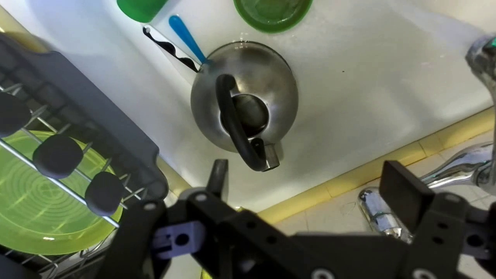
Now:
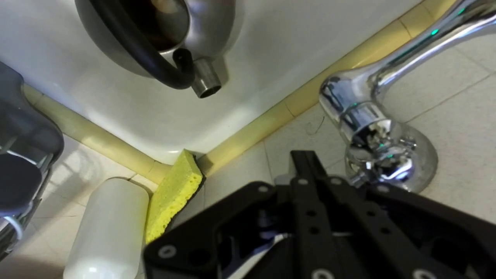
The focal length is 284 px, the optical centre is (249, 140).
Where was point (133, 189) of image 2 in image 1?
hidden
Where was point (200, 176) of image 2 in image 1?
hidden
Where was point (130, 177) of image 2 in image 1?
hidden
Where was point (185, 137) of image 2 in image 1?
[243, 197]
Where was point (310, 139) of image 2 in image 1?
[343, 218]
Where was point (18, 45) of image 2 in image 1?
[151, 122]
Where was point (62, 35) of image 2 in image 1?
[173, 113]
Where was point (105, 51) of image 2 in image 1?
[202, 130]
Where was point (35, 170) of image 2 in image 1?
hidden
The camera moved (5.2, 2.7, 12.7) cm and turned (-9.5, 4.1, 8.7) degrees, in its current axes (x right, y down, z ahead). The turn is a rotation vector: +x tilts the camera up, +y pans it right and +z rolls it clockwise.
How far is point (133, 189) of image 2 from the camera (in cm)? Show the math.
Same point in image 1: hidden, so can't triangulate
Estimated depth ≈ 39.6 cm
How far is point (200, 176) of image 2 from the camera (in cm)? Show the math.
Same point in image 1: hidden, so can't triangulate
Estimated depth ≈ 35.7 cm
